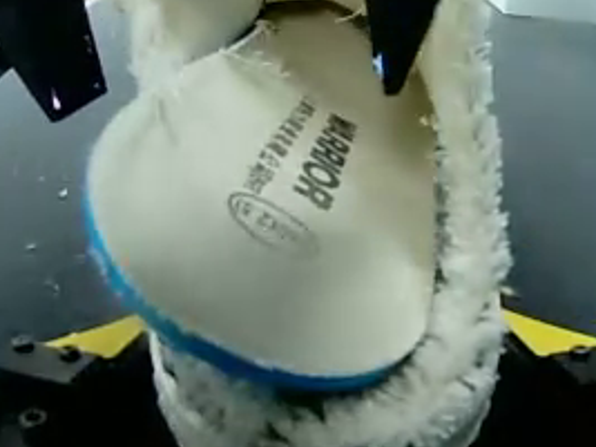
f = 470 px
**Question:** how far is it pixel (570, 148) to pixel (487, 276)
1. 333mm 2. 152mm 3. 70mm
**Answer:** 2

**Question:** Is pixel (570, 148) less than 400mm out from the lens?
1. No 2. Yes
**Answer:** 2

**Question:** Let me check the distance from pixel (340, 383) to pixel (523, 39).
1. 322mm 2. 148mm
**Answer:** 1

**Question:** Estimate the true distance between pixel (525, 291) and pixel (436, 369).
1. 139mm 2. 82mm
**Answer:** 2

**Question:** Which is the more faraway one, pixel (525, 291) or pixel (340, 383)?
1. pixel (340, 383) 2. pixel (525, 291)
**Answer:** 2

**Question:** What's the depth of pixel (85, 50) in this frame?
1. 215mm 2. 101mm
**Answer:** 2

